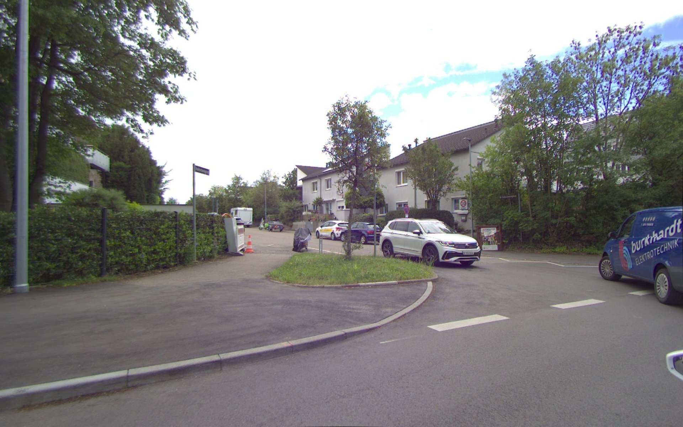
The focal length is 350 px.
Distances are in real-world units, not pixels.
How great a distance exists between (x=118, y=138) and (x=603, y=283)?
3946 centimetres

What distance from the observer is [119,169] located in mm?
32256

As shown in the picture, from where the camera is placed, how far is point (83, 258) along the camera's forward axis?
721cm

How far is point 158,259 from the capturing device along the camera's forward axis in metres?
9.28

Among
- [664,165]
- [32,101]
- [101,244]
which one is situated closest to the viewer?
[101,244]

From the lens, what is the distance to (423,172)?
24.3 m

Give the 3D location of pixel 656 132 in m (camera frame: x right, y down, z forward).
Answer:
(15.56, -3.97, 17.44)

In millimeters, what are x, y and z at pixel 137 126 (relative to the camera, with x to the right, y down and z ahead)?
(-6973, -2914, 11830)

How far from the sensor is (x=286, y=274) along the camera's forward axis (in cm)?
807

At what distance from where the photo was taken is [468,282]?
27.3ft

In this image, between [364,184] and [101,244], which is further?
[364,184]

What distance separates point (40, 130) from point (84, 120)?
56.3 inches

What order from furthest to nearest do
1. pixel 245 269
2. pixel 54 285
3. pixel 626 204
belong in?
pixel 626 204
pixel 245 269
pixel 54 285

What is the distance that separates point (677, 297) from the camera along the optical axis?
6.51 meters

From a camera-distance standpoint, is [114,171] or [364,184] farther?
[114,171]

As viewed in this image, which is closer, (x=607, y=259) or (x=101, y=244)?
(x=101, y=244)

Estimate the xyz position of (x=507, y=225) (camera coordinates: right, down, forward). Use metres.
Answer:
(8.81, 0.51, 18.85)

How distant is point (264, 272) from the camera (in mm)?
9073

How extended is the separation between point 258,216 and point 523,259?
42834mm

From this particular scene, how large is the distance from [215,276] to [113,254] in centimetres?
223

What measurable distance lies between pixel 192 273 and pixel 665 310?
9.54 m

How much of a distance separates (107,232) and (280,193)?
38.7 metres

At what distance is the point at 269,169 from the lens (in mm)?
53455
